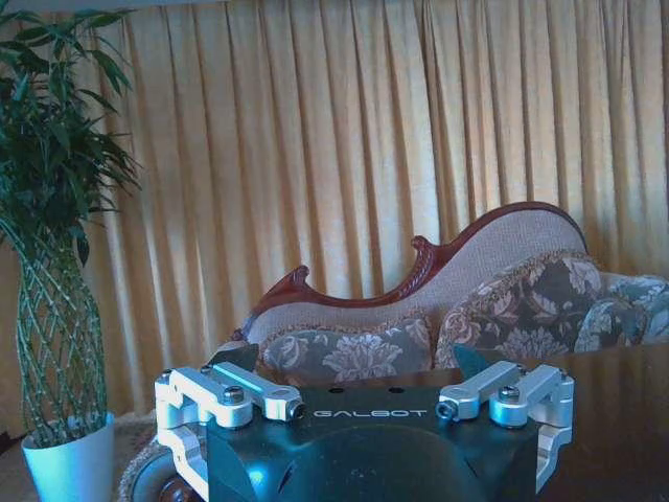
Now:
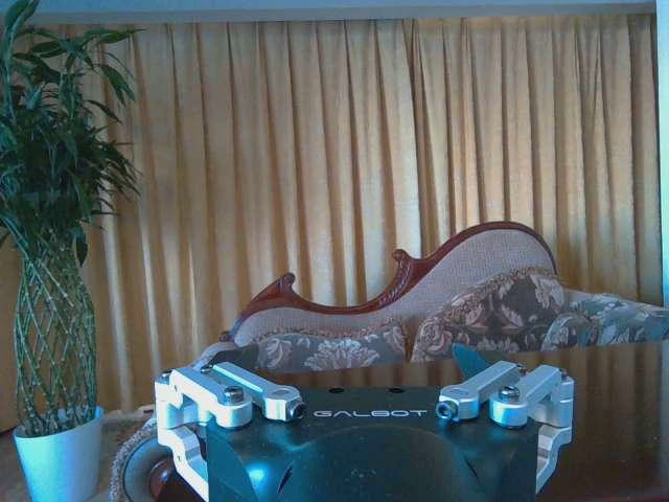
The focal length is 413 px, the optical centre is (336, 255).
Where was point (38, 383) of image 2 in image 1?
[43, 391]
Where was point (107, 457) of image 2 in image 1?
[121, 464]
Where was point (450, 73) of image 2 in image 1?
[464, 46]
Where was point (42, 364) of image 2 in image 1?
[47, 371]
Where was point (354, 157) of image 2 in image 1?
[366, 140]
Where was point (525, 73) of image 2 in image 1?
[545, 42]
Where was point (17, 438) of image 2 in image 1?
[26, 450]
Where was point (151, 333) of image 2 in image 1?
[160, 332]
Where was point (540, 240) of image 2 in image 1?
[570, 220]
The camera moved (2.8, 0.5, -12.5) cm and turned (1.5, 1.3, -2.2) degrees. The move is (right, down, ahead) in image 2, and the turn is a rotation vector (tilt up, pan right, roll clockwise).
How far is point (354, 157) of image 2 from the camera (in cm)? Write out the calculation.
Same point in image 1: (366, 140)
Lens distortion: small
Corrected for the turn = (366, 140) rotated by (-1.5, -1.3, 2.2) degrees = (361, 153)
Shift in x = 361 - 354 = 7 px, too small to triangulate
Estimated depth ~ 254.0 cm
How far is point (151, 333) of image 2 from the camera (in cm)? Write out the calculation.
Same point in image 1: (160, 332)
Lens distortion: small
Corrected for the turn = (160, 332) rotated by (-1.5, -1.3, 2.2) degrees = (145, 337)
Shift in x = 145 - 151 = -6 px, too small to triangulate
Estimated depth ~ 246.3 cm
